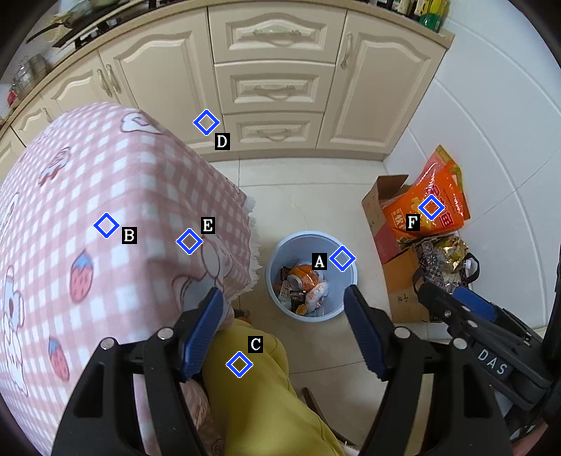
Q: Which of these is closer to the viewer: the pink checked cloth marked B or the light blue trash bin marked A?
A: The pink checked cloth.
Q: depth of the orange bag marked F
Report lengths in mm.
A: 637 millimetres.
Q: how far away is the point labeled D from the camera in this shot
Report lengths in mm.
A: 748 millimetres.
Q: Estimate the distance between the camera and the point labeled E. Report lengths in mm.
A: 145 millimetres.
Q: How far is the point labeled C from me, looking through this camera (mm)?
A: 243 millimetres.
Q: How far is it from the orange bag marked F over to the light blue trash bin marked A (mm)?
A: 398 millimetres.
